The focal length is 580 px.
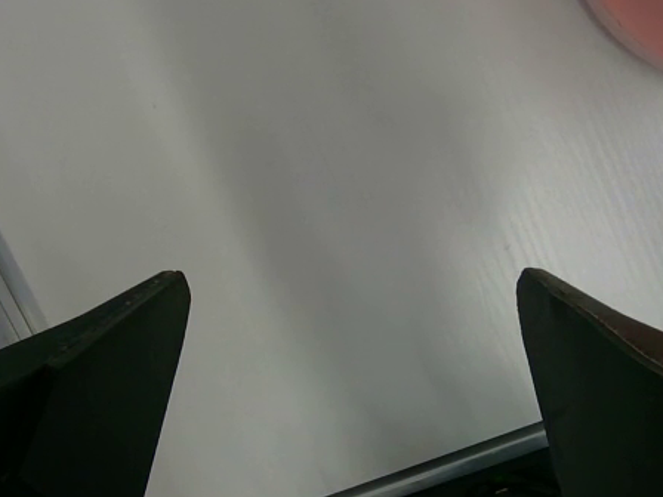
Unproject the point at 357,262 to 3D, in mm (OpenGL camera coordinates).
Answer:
(15, -8, -335)

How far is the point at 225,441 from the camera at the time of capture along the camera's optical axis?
1.233 ft

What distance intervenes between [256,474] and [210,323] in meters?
0.102

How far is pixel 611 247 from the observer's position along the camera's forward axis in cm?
30.7

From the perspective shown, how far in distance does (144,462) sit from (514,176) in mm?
245

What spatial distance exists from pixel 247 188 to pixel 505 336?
170 mm

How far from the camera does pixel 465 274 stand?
32.5cm

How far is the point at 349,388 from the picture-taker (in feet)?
1.155

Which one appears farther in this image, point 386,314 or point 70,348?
point 386,314

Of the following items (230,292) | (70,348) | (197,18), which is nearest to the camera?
(70,348)

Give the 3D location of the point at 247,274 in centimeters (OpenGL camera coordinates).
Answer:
(-5.0, -1.5, -34.9)

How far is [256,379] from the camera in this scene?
0.363 m

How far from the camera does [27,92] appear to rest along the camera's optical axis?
353 mm

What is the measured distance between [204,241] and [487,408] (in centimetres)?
19.3

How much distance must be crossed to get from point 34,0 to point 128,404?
31.9cm

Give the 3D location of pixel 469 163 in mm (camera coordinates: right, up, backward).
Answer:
(75, 46, -311)

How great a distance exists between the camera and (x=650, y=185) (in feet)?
0.972

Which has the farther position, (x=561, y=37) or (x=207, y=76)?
(x=207, y=76)

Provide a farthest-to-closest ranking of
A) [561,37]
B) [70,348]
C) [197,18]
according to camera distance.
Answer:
[197,18], [561,37], [70,348]

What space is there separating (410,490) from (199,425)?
13.9cm

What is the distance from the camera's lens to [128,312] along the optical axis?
115mm

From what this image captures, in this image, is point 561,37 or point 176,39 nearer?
point 561,37

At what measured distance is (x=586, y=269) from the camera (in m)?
0.312
